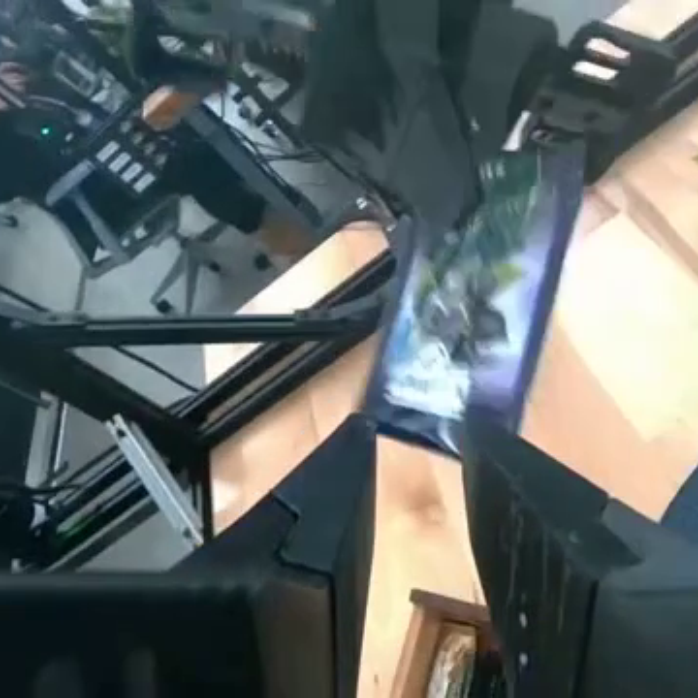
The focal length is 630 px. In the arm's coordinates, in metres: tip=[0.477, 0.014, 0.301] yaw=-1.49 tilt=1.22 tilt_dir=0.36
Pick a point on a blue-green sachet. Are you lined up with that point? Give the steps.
Blue-green sachet: at (474, 291)
Where the gripper would land if it went straight down: right of the picture
Error right in the picture ≈ 0.009 m, ignoring height (the point only appears left of the landing spot because of the viewpoint)
Error up in the picture ≈ 0.047 m
Picture right, in the arm's axes = (cos(yaw), sin(yaw)) = (cos(-1.49), sin(-1.49)) = (0.081, -0.997)
Picture up, in the arm's axes = (-sin(yaw), cos(yaw)) = (0.997, 0.081)
Move = error right · picture right + error up · picture up = 0.009 · (0.081, -0.997) + 0.047 · (0.997, 0.081) = (0.048, -0.005) m
New position = tip + move = (0.477, 0.014) + (0.048, -0.005) = (0.525, 0.009) m
Distance to move = √(0.048² + (-0.005)²) = 0.048 m
Lined up (within 0.02 m)? 0.048 ≥ 0.02, so no
